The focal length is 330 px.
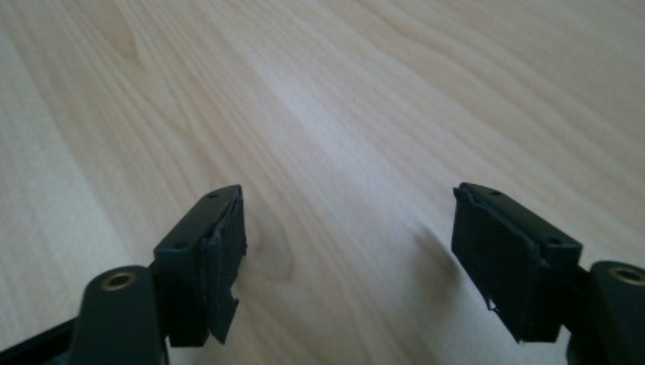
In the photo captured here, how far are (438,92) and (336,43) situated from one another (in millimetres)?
52

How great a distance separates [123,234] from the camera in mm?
109

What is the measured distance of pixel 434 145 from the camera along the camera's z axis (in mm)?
129

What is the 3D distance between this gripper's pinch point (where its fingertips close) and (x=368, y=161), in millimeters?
21

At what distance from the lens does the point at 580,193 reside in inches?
4.80

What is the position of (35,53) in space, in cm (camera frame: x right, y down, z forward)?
(-12.7, -5.7, 14.6)

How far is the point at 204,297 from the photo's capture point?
0.067 m

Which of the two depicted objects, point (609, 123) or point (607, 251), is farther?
point (609, 123)

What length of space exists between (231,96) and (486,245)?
108 millimetres

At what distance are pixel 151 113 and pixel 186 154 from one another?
2.6cm

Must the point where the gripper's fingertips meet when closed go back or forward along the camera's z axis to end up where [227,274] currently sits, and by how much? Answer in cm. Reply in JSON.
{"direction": "back", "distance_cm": 3.7}

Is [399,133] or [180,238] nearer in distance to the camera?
[180,238]

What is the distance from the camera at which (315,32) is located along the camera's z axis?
156mm

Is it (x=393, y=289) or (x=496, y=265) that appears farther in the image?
(x=393, y=289)

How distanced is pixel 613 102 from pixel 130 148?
0.660 feet

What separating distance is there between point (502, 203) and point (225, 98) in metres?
0.108

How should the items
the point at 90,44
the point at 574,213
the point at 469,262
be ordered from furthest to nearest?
the point at 90,44 → the point at 574,213 → the point at 469,262

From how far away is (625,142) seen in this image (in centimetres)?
13.3

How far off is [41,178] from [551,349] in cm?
16.8

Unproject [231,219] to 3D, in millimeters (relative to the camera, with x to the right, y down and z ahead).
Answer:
(-22, 9, 80)

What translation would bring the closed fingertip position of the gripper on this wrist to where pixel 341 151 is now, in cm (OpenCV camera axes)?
(-0.1, -1.8, 1.4)

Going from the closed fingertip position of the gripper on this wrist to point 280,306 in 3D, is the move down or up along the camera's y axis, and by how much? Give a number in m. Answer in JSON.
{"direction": "down", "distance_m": 0.031}

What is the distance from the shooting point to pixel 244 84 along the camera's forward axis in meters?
0.140

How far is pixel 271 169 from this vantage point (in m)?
0.122

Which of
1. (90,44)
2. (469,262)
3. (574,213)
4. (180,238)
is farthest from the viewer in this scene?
(90,44)

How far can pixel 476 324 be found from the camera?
101 mm

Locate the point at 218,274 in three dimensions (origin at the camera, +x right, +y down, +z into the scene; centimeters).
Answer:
(-2.2, 1.9, 6.9)
